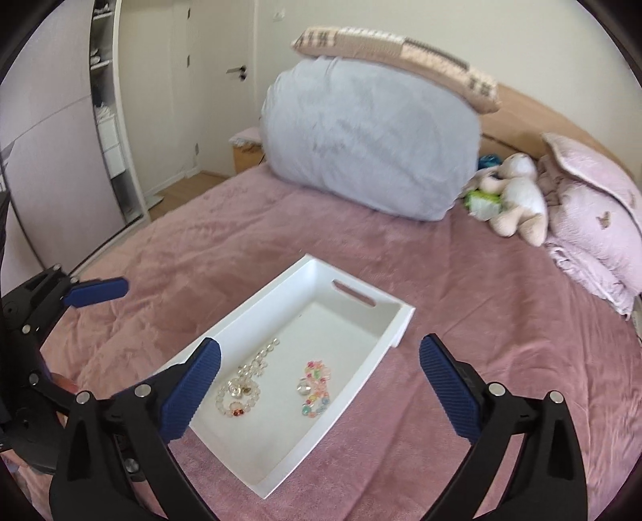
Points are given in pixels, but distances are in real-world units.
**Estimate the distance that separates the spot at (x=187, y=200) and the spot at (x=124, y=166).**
I get 679 mm.

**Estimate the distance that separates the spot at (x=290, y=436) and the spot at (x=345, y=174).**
I get 568 mm.

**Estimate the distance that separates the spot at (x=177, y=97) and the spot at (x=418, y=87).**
I get 2233 mm.

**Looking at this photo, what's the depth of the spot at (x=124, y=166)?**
1150 mm or so.

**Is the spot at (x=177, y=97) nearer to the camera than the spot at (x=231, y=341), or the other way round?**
The spot at (x=231, y=341) is closer to the camera.

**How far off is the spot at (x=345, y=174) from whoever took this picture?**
Looks like 592 mm.

